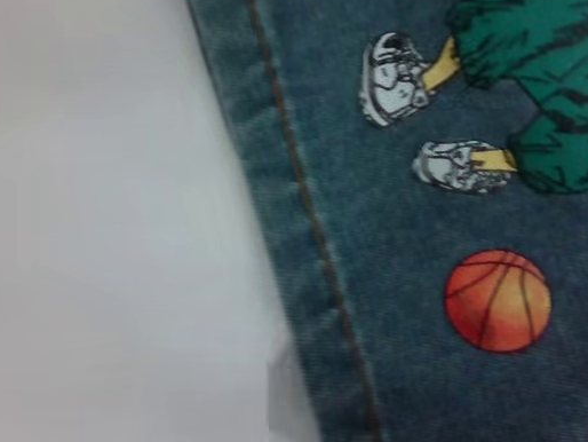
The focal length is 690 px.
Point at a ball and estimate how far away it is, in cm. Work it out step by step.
Position in the image: (499, 293)
Edge pixels: (445, 301), (550, 301)
Span in pixels = 550 - 445 = 105 px
Real span ≈ 2.7 cm
Depth = focal length × real span / span in pixels = 690 × 2.7 / 105 = 17.7 cm
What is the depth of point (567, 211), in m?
0.186
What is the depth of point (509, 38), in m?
0.186
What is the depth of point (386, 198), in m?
0.193
